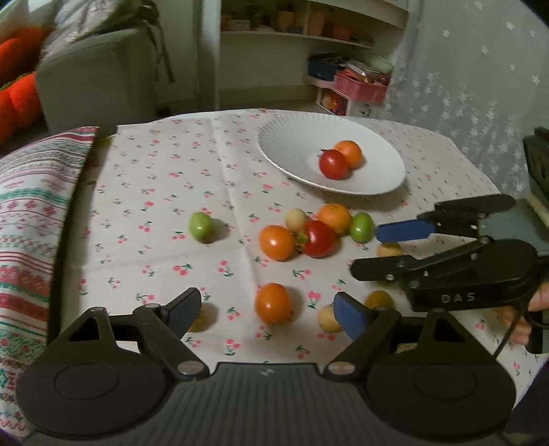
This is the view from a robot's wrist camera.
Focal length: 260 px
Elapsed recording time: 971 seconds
From the camera's point of view, is the round orange fruit at (273,303) or the desk at (165,192) farther away?
desk

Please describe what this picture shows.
The picture shows small round fruits resembling tomatoes in several colours scattered on a cloth-covered table, with a white bowl holding some of them and black robotic grippers reaching into the scene.

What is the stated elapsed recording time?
The stated elapsed recording time is 971 seconds.

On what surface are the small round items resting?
A table with a floral tablecloth

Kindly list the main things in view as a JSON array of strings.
["white bowl", "small round tomato-like fruits", "floral tablecloth", "black robotic grippers", "chair", "shelves"]

